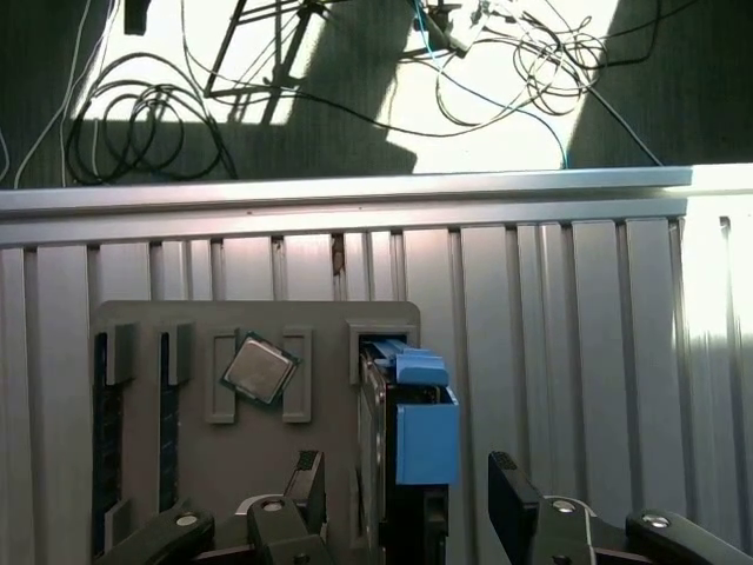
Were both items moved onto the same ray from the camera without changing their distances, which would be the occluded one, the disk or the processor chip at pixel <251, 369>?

The processor chip

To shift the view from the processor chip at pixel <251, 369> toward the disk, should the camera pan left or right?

Right

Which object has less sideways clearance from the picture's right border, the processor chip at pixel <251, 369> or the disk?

The disk

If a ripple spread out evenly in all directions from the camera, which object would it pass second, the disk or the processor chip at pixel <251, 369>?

The processor chip

